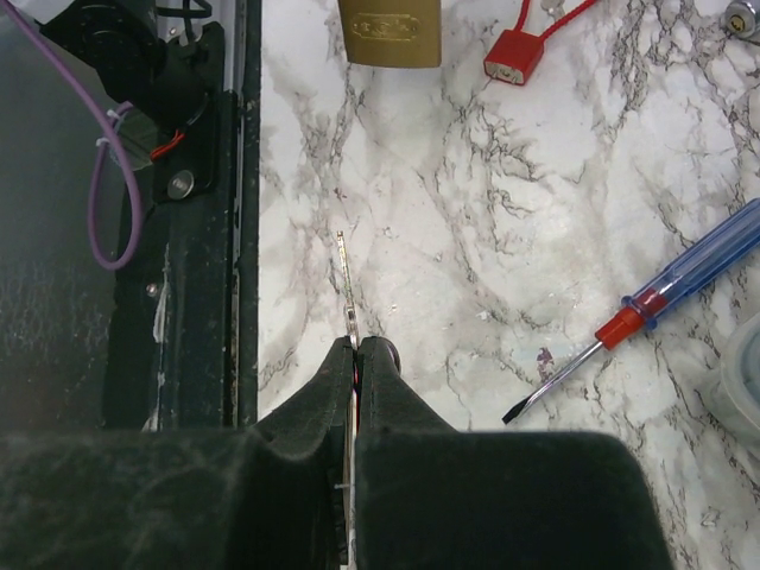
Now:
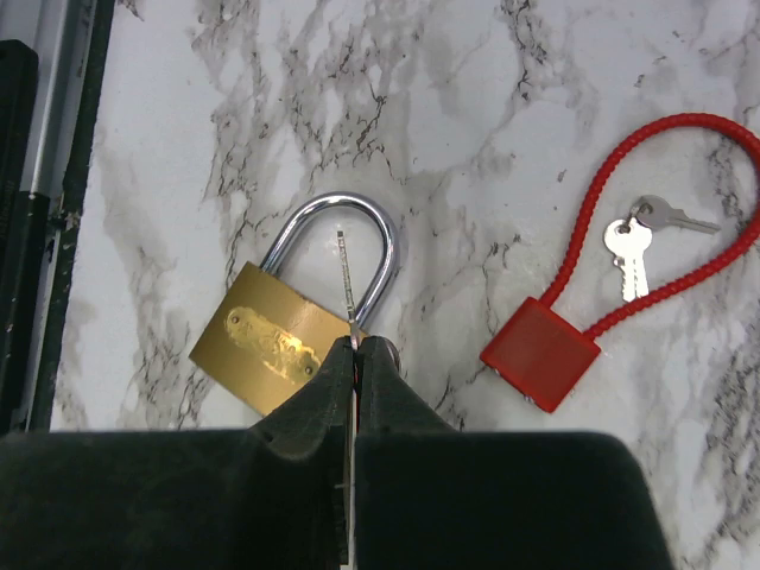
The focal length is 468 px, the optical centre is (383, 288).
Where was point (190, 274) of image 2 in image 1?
[326, 94]
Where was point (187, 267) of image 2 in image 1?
[323, 92]
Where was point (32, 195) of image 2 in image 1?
[231, 90]
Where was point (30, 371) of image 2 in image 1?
[241, 174]
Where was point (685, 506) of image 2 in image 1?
[606, 104]
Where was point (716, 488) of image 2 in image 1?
[620, 91]
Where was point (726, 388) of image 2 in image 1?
[617, 48]
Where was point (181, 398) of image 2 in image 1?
[330, 149]
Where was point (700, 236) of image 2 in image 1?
out of view
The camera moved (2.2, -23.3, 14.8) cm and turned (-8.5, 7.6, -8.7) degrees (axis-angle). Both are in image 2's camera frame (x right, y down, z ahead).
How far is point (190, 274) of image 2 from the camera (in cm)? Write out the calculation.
In image 1: (326, 94)
Lens distortion: small
Without the rotation = (326, 94) rotated by (8.5, -7.6, 8.7) degrees = (294, -11)
Disparity in y = -11 − 274 = -285 px
Pixels from centre = -11 − 288 = -299 px
Depth = (focal length × move down − pixels from centre × move ahead) ÷ disparity = (468 × (-23.3) − (-299) × 14.8) ÷ (-285) = (-10904.4 − (-4425.2)) ÷ (-285) = -6479.2 ÷ (-285) = 22.7 cm
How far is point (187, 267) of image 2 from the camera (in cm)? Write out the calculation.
In image 1: (323, 92)
Lens distortion: small
Without the rotation = (323, 92) rotated by (8.5, -7.6, 8.7) degrees = (291, -14)
Disparity in y = -14 − 267 = -281 px
Pixels from centre = -14 − 288 = -302 px
Depth = (focal length × move down − pixels from centre × move ahead) ÷ disparity = (468 × (-23.3) − (-302) × 14.8) ÷ (-281) = (-10904.4 − (-4469.6)) ÷ (-281) = -6434.8 ÷ (-281) = 22.9 cm
